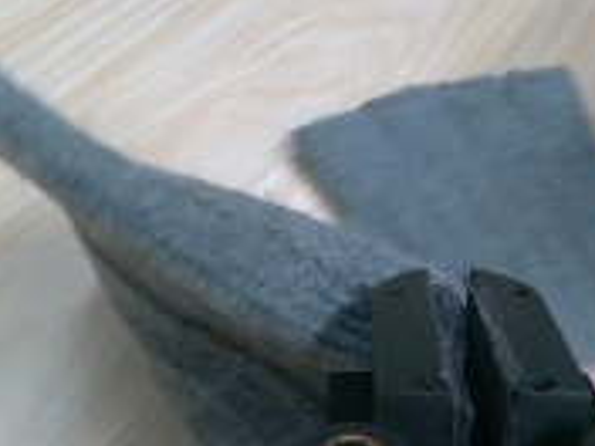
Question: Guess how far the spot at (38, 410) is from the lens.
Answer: 6.9 inches

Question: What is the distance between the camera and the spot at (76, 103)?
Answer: 8.8 inches

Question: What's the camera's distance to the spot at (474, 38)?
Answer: 10.0 inches

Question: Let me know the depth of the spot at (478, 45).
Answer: 9.9 inches

